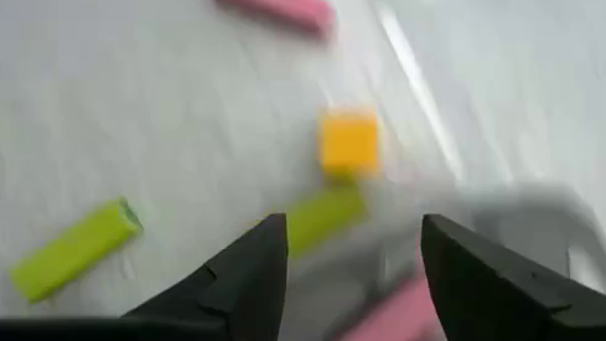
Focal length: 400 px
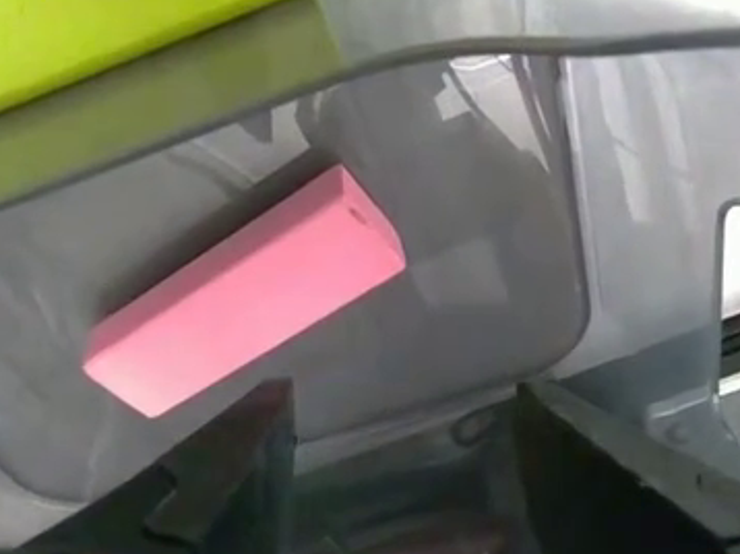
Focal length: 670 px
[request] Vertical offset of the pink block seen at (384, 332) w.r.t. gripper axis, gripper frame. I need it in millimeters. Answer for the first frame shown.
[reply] 106 millimetres down.
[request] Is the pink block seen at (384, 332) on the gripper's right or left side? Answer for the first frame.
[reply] Right.
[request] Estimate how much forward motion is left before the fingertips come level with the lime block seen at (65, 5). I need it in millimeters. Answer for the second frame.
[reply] 27 millimetres.
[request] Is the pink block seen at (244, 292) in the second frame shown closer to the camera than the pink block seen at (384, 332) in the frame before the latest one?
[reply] Yes.
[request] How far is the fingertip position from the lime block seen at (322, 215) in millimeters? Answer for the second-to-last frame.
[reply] 122 millimetres.
